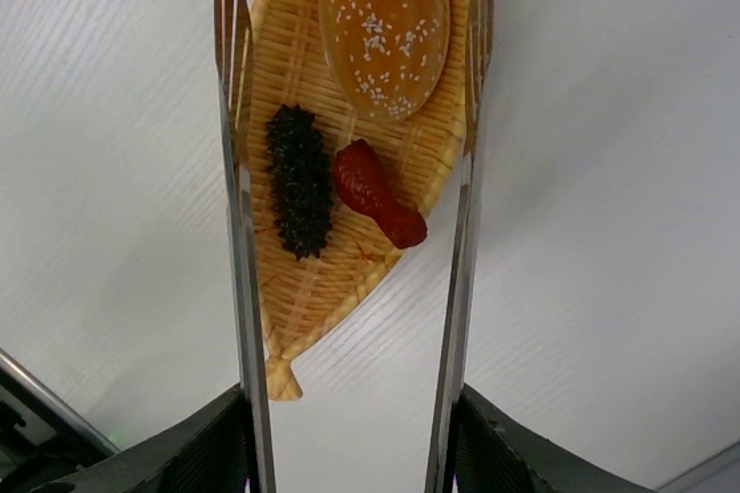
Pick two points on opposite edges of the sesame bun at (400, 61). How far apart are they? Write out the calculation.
Real size ≈ 5.1 cm
Edge pixels: (327, 61), (445, 61)
Apparent size = 445 − 327 = 118 px
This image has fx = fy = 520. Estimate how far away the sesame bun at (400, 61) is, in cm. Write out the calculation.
Depth = focal length × real size ÷ apparent size = 520 × 5.1 ÷ 118 = 22.5 cm
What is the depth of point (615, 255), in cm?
27.0
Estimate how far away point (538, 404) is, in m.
0.31
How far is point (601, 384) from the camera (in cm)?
29.7
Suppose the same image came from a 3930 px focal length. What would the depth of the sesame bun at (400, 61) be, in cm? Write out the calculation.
Depth = focal length × real size ÷ apparent size = 3930 × 5.1 ÷ 118 = 169.9 cm
